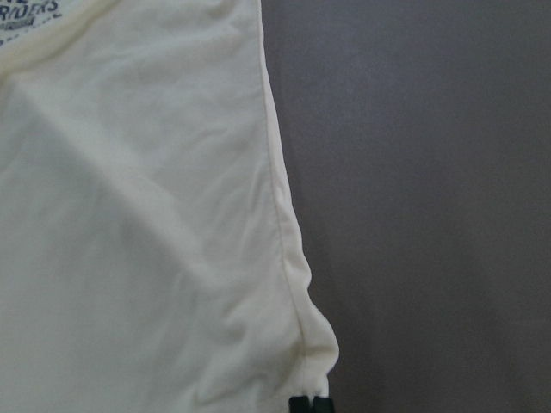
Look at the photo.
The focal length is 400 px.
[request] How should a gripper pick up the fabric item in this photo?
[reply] Pinch it gently by an edge or fold and lift slowly so it doesn't slip or snag.
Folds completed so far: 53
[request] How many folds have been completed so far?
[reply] 53 folds
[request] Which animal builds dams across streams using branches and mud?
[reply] The beaver
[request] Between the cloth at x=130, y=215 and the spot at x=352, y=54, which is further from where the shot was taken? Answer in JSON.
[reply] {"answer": "spot at x=352, y=54"}
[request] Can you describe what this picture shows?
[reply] A pale piece of fabric with a stitched edge lies on a dark, plain surface, with some dark printed lettering visible in the top left corner.
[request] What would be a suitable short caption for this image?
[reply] Pale fabric on a dark surface
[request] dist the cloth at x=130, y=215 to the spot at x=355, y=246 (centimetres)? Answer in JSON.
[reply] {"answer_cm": 10.8}
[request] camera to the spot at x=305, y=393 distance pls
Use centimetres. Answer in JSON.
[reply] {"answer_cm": 15.7}
